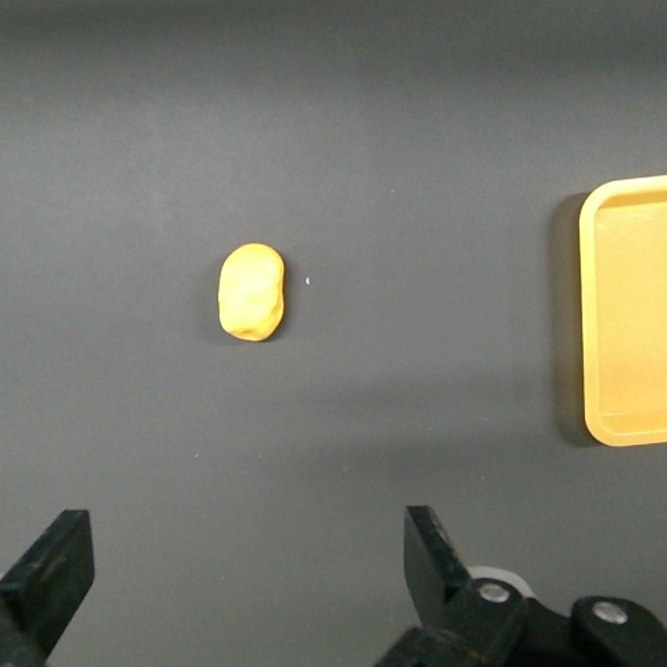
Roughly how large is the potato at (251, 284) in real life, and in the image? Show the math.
Actual span: about 9.4 cm
Opposite edges: (251, 243), (251, 341)
Apparent span = 341 - 243 = 98 px
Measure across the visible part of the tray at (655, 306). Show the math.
Actual span: about 26.0 cm
Opposite edges: (651, 178), (651, 443)
Apparent span = 443 - 178 = 265 px
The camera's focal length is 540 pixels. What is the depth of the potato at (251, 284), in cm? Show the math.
Distance = focal length * actual span / apparent span = 540 * 9.4 / 98 = 51.8 cm
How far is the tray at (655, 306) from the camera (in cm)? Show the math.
Distance = focal length * actual span / apparent span = 540 * 26.0 / 265 = 53.0 cm
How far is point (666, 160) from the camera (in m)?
0.528
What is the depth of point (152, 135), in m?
0.532
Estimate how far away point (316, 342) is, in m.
0.559
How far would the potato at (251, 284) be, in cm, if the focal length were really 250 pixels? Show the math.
Distance = focal length * actual span / apparent span = 250 * 9.4 / 98 = 24.0 cm
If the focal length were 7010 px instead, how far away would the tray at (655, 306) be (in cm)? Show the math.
Distance = focal length * actual span / apparent span = 7010 * 26.0 / 265 = 687.8 cm
